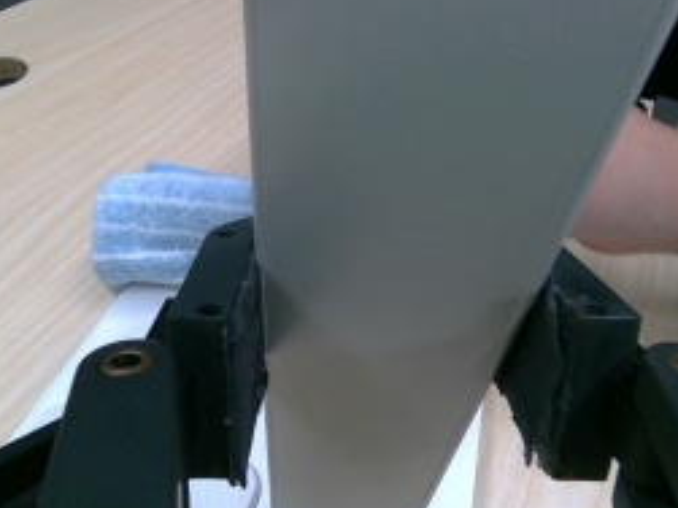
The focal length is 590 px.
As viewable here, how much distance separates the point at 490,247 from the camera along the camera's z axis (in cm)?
7.6

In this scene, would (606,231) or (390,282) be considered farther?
(606,231)

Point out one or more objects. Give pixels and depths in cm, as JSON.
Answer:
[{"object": "white stem", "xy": [428, 249], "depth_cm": 7.8}]

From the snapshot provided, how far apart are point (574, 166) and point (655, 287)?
291 mm

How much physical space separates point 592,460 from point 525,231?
0.03 meters

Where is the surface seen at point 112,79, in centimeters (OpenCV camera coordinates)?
(-17.0, -13.0, 43.0)

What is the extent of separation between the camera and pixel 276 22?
59mm

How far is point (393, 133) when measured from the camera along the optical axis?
0.07 meters

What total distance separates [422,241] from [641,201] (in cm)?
18.0

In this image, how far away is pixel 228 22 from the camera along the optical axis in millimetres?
507

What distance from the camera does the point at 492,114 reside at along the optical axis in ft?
0.20

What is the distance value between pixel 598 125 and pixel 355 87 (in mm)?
25

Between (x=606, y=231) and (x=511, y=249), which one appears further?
(x=606, y=231)

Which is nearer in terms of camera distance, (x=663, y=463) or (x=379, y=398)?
(x=663, y=463)

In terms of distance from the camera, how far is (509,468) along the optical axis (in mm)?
242

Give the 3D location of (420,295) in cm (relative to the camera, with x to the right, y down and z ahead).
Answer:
(1.1, 0.6, 8.4)

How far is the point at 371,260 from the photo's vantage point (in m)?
0.08

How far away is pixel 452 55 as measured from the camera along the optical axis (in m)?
0.06
